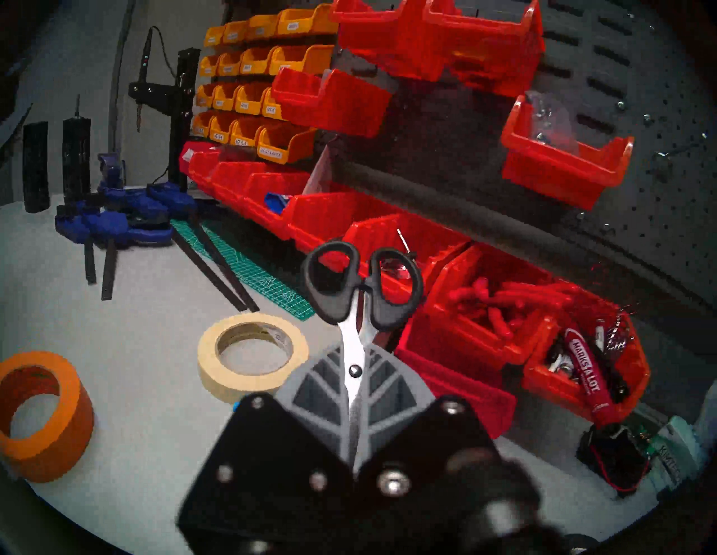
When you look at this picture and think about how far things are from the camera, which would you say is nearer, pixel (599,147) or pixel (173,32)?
Pixel (599,147) is nearer.

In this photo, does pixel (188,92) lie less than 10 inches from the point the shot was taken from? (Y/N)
N

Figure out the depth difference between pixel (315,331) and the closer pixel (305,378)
Depth difference is 10.8 inches.

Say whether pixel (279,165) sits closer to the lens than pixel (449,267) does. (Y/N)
N

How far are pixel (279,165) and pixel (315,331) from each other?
About 13.9 inches.

